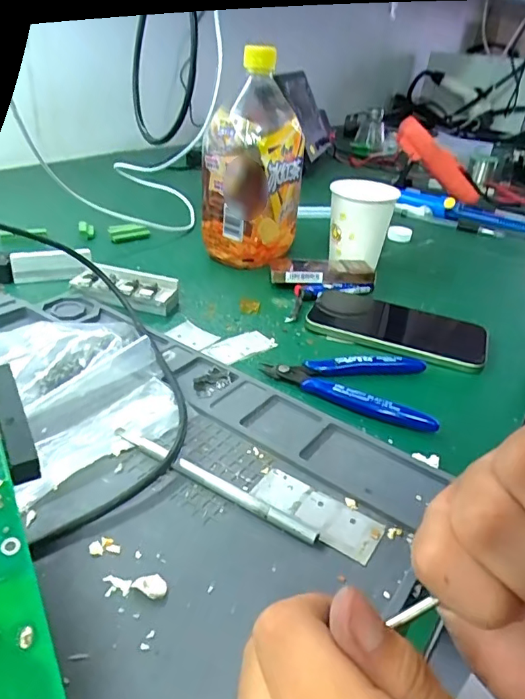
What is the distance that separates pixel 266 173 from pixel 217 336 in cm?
18.1

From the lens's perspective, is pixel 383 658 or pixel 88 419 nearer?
pixel 383 658

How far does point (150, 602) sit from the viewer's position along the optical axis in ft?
0.715

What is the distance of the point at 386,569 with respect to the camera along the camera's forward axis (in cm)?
24.0

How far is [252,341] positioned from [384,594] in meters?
0.227

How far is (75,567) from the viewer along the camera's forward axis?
0.230m

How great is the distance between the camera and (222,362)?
384 mm

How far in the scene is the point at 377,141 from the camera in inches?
52.97

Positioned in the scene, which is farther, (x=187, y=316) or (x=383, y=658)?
(x=187, y=316)

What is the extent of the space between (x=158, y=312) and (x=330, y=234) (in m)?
0.223

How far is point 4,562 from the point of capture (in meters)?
0.170

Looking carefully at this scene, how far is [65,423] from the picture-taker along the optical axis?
308 millimetres

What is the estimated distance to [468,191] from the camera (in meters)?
0.848

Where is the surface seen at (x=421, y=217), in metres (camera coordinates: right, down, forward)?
(0.237, -0.196, 0.764)

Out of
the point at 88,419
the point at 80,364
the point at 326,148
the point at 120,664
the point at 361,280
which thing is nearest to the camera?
the point at 120,664

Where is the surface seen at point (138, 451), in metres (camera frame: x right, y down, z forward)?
(-0.071, 0.058, 0.294)

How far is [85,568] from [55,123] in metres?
0.803

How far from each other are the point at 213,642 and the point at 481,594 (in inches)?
4.75

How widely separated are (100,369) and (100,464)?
0.087 m

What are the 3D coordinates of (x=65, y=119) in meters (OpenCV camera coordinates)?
(-0.315, -0.369, 0.823)

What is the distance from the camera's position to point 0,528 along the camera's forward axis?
7.00 inches

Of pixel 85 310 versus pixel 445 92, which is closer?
pixel 85 310

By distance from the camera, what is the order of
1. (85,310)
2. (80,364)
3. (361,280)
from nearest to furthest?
(80,364)
(85,310)
(361,280)
